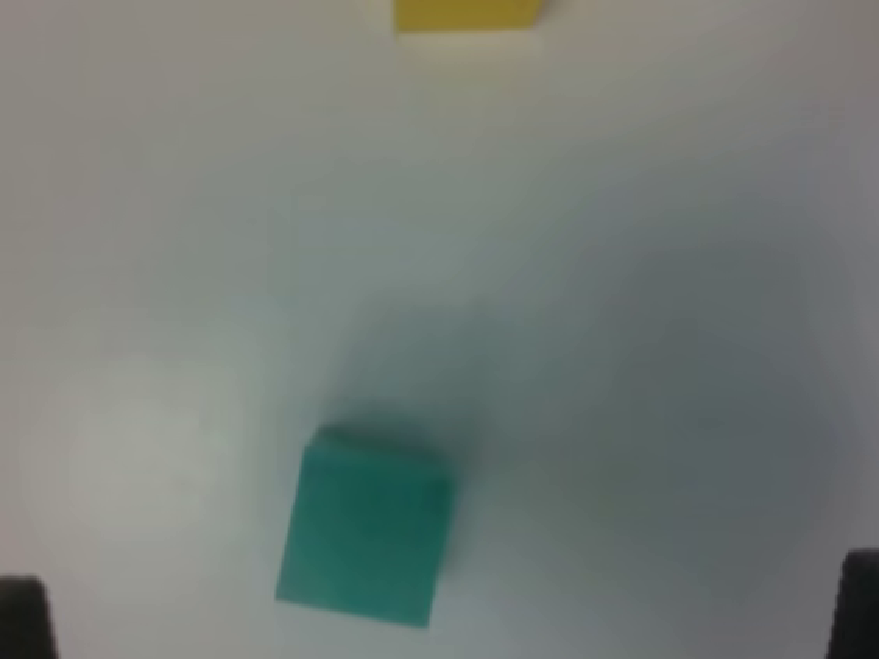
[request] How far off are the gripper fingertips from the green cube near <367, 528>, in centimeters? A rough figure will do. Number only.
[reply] 12
